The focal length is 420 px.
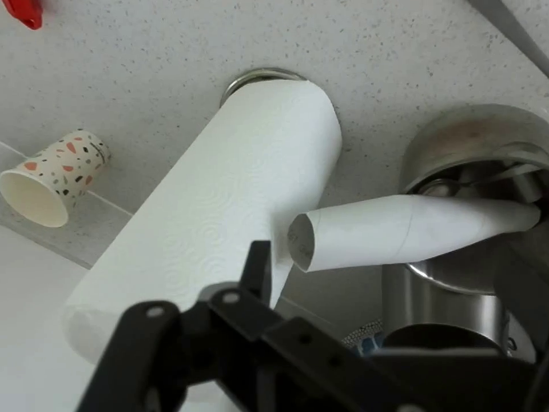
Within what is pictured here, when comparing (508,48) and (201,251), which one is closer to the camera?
(201,251)

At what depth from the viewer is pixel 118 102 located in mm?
515

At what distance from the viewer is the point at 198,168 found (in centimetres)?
32.5

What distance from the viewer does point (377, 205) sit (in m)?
0.328

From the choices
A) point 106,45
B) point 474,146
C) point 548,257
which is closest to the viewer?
point 474,146

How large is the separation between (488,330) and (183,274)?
318mm

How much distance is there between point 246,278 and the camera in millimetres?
129

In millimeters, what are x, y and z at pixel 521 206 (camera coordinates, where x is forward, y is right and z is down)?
(405, 247, 1)

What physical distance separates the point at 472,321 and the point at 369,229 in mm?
188

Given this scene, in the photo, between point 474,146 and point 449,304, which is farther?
point 449,304

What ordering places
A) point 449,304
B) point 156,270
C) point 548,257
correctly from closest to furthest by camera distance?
point 156,270
point 548,257
point 449,304

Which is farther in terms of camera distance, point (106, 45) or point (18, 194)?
point (18, 194)

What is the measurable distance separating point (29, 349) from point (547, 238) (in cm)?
57.5

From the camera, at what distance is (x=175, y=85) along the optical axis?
47.4cm

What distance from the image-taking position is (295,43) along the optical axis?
39.9 cm

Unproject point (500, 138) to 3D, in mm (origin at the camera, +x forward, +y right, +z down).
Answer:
(328, 182, -54)

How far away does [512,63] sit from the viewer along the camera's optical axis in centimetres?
35.2

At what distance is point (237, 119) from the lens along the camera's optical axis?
1.223 ft

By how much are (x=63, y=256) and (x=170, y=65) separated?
307 millimetres

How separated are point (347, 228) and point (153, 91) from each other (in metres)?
0.305

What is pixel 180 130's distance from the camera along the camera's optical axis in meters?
0.517

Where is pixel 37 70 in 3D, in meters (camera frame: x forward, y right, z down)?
(0.517, -0.279, -0.160)

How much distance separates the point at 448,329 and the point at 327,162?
0.691 feet
